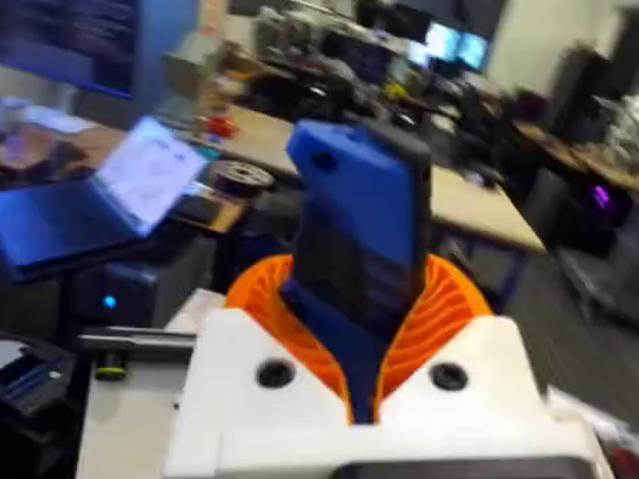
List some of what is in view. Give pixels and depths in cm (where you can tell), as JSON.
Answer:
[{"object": "screwdriver", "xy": [361, 251]}, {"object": "laptop", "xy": [97, 194], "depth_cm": 124.0}]

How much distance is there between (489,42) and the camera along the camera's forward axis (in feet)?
20.279

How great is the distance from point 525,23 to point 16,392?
6.835 m

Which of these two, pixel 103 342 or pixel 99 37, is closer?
pixel 103 342

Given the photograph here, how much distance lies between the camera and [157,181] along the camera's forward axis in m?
1.154

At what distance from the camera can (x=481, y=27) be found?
20.099ft

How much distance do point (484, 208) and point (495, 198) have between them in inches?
11.24

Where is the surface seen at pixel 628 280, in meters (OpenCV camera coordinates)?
(2.070, 0.273, 3.400)

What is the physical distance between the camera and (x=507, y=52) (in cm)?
621.7

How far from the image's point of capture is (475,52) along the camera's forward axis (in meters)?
6.234

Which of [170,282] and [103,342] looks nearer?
[103,342]

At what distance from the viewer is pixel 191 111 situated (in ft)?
7.995

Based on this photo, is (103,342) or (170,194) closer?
(103,342)

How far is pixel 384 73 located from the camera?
5.466 meters

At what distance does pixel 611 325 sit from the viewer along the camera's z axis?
133.82 inches

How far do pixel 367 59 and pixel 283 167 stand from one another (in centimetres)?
346.1

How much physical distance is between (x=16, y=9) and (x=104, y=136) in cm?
49.3

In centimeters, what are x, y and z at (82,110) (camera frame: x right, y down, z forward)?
(-98.0, -53.6, 219.7)
